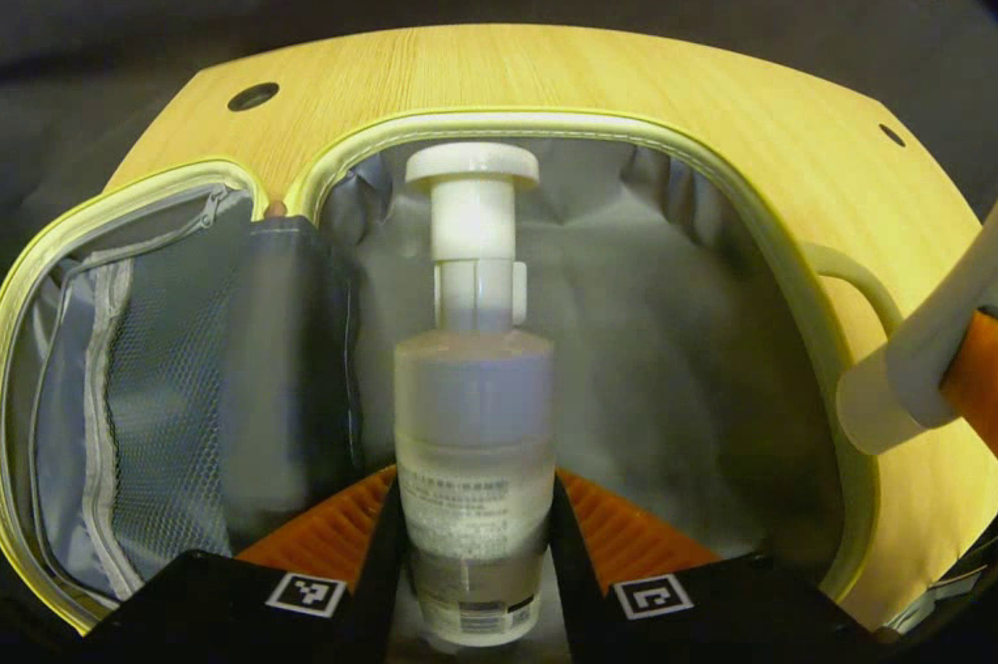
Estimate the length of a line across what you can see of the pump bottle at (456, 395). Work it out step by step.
Real size ≈ 4.1 cm
Endpoints: (395, 397), (554, 394)
Size in pixels = √((554 - 395)² + (397 - 394)²) = 159 px
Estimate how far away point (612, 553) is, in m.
0.08
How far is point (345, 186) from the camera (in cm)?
19.4
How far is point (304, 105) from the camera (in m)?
0.33
